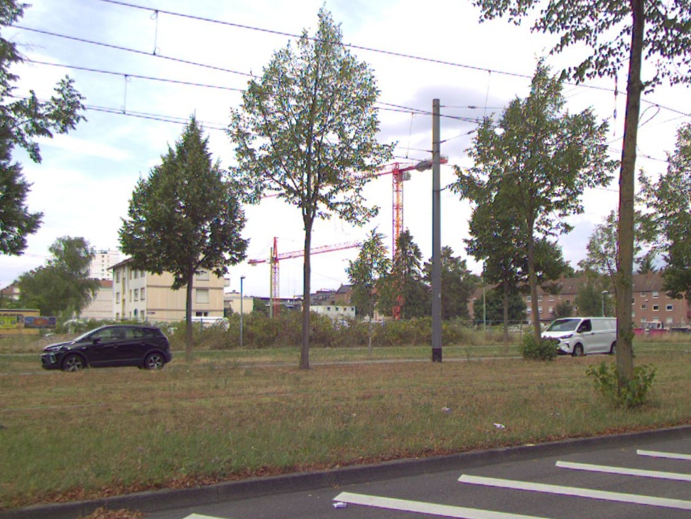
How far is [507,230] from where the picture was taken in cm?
3849

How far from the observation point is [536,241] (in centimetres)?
3942

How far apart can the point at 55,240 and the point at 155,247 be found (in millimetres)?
51909

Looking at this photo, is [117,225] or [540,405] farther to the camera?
[117,225]

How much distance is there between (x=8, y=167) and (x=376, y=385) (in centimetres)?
2053

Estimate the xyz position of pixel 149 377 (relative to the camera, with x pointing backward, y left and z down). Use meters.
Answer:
(-14.64, 4.55, 2.63)

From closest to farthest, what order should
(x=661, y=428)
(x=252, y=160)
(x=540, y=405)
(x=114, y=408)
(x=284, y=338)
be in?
(x=661, y=428) < (x=114, y=408) < (x=540, y=405) < (x=252, y=160) < (x=284, y=338)

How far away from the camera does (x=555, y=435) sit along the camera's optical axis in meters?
7.02

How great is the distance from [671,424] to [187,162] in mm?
24364

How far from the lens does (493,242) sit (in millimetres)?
38779

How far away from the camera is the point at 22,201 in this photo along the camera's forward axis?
25.5 m

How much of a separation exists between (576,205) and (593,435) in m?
19.5

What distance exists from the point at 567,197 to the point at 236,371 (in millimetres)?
16106

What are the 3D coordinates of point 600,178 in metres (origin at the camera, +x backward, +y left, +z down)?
(-24.28, -9.49, -2.88)

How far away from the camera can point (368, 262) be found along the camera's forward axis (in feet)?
113

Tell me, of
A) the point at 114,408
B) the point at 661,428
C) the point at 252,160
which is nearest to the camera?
the point at 661,428

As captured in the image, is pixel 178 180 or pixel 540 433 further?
pixel 178 180

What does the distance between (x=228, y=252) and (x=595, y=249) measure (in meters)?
28.5

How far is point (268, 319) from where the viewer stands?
4321 cm

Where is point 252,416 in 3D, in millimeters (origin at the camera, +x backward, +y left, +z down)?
(-7949, 1175, 1896)

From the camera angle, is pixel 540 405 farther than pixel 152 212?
No

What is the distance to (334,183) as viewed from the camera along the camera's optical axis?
18.8m

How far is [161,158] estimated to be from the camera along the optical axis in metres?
29.1
